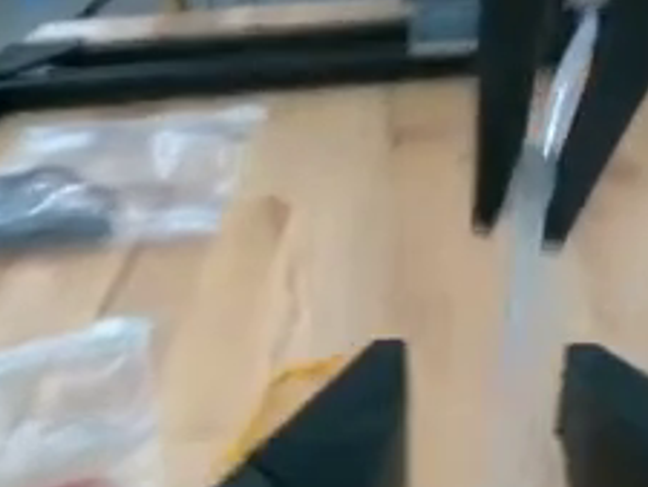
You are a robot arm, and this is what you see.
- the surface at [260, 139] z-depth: 57 cm
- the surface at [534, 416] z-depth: 34 cm
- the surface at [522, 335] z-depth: 38 cm
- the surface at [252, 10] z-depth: 77 cm
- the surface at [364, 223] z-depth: 47 cm
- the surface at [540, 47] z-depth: 16 cm
